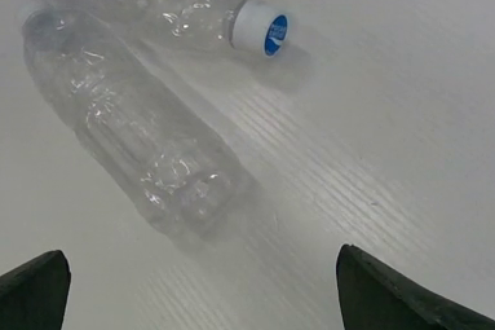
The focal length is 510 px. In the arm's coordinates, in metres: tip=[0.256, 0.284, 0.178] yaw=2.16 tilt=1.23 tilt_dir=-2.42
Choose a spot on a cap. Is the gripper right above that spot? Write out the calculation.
Cap: at (259, 31)
Spot straight below the gripper: (306, 311)
Offset right in the picture ≈ -0.008 m
Offset up in the picture ≈ 0.151 m
Picture right, in the arm's axes = (cos(yaw), sin(yaw)) = (cos(2.16), sin(2.16)) = (-0.556, 0.831)
Picture up, in the arm's axes = (-sin(yaw), cos(yaw)) = (-0.831, -0.556)
Move = offset right × picture right + offset up × picture up = -0.008 × (-0.556, 0.831) + 0.151 × (-0.831, -0.556) = (-0.121, -0.091) m
Goal = tip + move = (0.256, 0.284) + (-0.121, -0.091) = (0.135, 0.193) m
Distance to move = √((-0.121)² + (-0.091)²) = 0.151 m
Lined up (within 0.02 m)? 0.151 ≥ 0.02, so no
